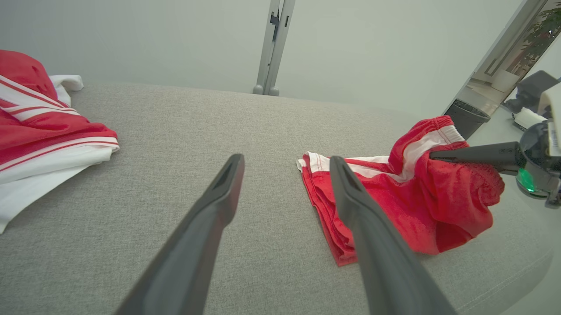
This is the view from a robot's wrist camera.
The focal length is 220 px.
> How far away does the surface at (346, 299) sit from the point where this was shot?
8.4 inches
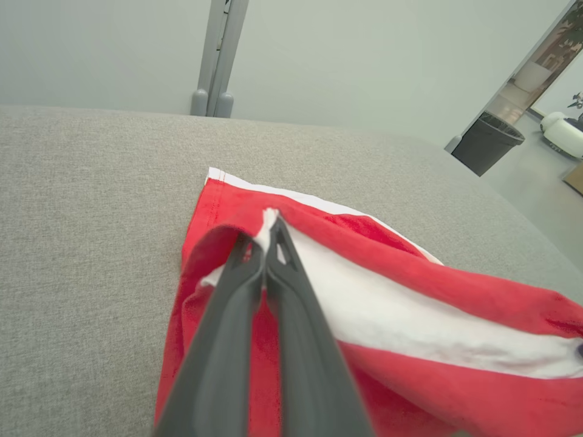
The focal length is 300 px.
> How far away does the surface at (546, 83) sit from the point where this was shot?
146.3 inches
